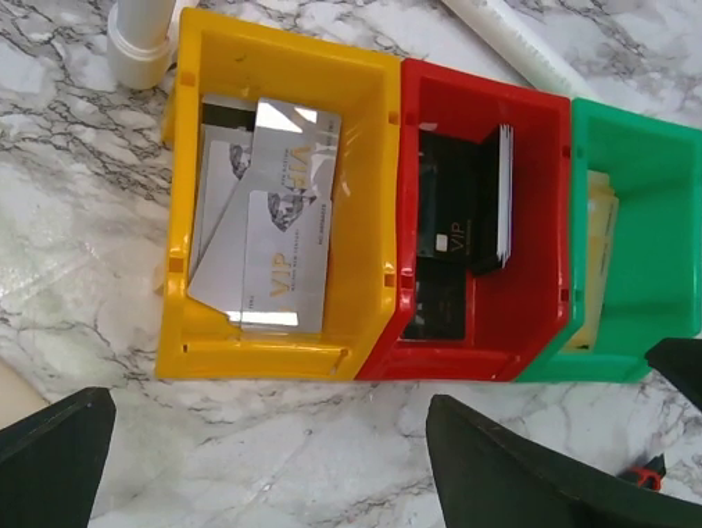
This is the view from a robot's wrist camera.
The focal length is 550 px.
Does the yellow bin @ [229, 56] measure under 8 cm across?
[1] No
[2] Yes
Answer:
1
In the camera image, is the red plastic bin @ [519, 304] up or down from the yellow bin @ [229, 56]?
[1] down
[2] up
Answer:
1
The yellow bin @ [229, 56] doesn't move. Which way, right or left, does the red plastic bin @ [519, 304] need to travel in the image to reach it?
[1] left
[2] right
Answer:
1
